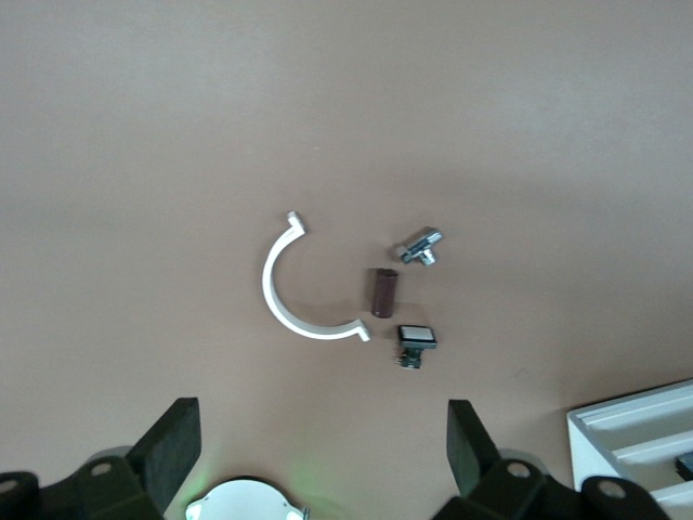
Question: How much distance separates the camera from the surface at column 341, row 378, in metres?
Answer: The surface at column 341, row 378 sits about 0.618 m away.

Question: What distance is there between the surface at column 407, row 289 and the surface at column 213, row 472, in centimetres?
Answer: 43.1 cm

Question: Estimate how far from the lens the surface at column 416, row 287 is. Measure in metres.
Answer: About 0.574 m from the camera.

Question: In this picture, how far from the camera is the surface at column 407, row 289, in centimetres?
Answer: It's 57.4 cm away.

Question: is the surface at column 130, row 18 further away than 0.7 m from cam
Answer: No.

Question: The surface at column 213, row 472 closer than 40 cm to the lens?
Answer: No.

